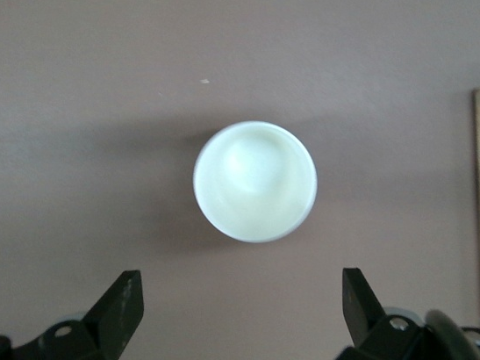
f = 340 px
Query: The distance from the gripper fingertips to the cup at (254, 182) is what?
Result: From the end effector fingertips to the cup at (254, 182) it is 11.1 cm.
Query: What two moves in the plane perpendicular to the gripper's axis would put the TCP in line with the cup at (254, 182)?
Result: Aligning the claw with the cup at (254, 182) in the gripper's own frame takes 0.4 cm right and 2.2 cm up.
